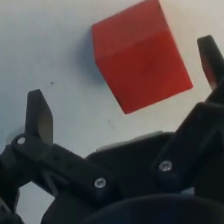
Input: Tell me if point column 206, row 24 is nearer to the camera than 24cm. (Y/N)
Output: N
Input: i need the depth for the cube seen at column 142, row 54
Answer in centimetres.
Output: approx. 28.8cm
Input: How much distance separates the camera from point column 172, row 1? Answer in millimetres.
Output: approx. 324mm
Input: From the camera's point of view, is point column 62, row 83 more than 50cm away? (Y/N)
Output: N
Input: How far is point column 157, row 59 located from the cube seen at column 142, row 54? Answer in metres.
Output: approx. 0.011m
